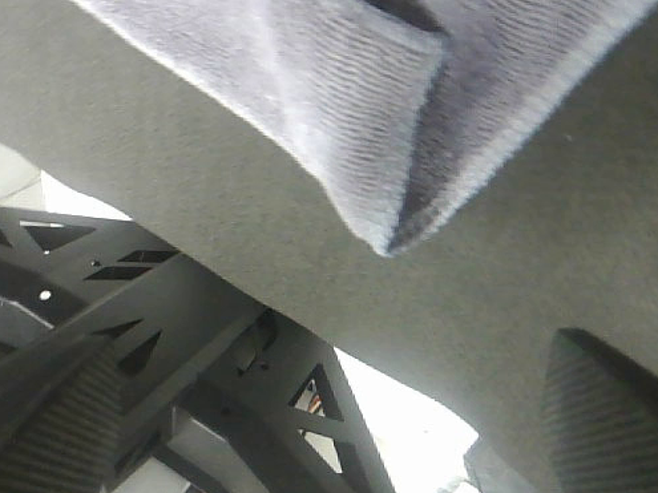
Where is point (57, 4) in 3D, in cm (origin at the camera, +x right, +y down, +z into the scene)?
(-8.4, -7.5, 20.3)

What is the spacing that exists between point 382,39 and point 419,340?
4.11 inches

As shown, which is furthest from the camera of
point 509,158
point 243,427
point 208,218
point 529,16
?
point 243,427

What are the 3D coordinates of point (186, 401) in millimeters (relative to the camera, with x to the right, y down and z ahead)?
(-93, 101, 443)

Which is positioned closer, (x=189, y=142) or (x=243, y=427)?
(x=189, y=142)

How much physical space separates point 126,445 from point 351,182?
28.1 centimetres

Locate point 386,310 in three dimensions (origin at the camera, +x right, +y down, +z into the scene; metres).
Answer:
(0.019, 0.021, 0.218)

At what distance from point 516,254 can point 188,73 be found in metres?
0.106

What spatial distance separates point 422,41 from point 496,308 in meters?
0.082

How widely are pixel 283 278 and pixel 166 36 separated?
3.60 inches

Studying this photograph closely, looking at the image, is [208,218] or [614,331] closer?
[614,331]

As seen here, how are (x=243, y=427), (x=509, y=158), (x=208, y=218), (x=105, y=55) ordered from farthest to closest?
(x=243, y=427)
(x=208, y=218)
(x=105, y=55)
(x=509, y=158)

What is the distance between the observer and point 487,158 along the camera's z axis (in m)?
0.160

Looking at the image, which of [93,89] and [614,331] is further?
[93,89]

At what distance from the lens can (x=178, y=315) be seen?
1.597 feet

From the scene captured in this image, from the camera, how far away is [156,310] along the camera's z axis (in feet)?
1.576

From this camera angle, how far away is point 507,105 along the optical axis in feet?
0.488

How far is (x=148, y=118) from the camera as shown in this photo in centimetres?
21.7

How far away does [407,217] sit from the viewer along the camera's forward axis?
0.185 metres

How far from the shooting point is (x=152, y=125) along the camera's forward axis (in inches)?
8.56

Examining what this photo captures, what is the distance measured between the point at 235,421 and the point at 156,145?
0.265m

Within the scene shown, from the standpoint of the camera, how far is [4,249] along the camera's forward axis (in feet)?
1.623

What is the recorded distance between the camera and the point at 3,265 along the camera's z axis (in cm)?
48.2
